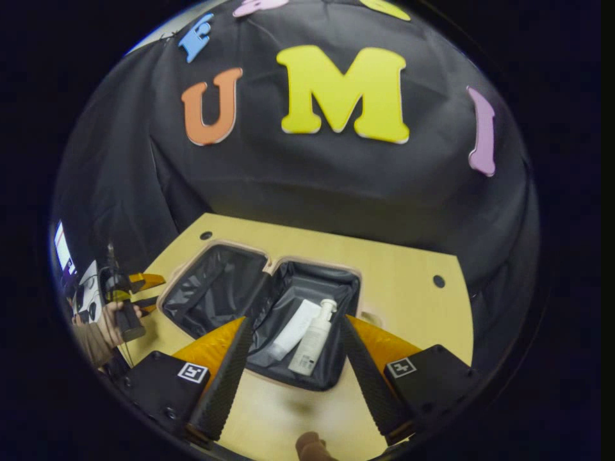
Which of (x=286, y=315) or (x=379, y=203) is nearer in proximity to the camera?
(x=286, y=315)

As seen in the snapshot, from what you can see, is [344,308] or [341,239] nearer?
[344,308]

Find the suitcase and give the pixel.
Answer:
(216, 288)

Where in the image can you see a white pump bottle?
[316, 337]

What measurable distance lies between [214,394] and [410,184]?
668 mm

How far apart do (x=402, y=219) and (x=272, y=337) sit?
0.558 metres

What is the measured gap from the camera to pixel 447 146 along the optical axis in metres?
0.457

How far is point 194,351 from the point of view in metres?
0.081

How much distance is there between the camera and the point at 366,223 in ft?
2.277

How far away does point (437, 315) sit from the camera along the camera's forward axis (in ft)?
1.367

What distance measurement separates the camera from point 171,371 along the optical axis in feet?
0.174

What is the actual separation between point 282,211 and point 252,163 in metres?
0.216

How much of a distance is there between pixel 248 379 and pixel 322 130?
0.716 meters

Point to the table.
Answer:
[416, 301]

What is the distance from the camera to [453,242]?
0.635 m

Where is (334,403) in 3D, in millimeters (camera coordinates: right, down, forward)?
(62, 372, 266)

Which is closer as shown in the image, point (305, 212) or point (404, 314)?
point (404, 314)

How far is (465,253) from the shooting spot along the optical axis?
0.642m

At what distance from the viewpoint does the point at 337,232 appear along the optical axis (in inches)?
29.24

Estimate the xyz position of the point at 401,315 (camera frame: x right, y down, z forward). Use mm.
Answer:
(234, 224, 434)
